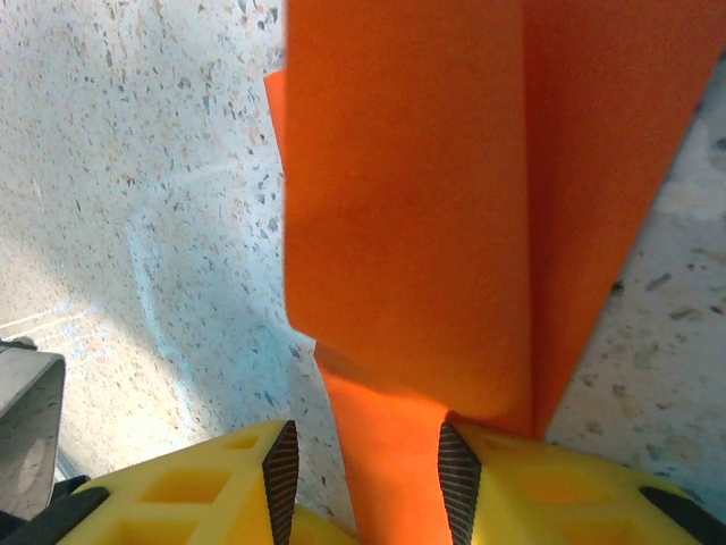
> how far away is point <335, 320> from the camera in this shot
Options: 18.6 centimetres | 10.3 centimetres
10.3 centimetres
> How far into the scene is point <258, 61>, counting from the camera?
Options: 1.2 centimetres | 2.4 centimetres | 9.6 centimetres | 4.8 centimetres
9.6 centimetres
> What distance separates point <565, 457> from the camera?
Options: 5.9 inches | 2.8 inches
2.8 inches
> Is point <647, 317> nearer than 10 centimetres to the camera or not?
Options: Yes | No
Yes
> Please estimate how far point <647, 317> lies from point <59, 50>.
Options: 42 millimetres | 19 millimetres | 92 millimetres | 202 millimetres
202 millimetres
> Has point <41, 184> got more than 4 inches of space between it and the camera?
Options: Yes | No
Yes
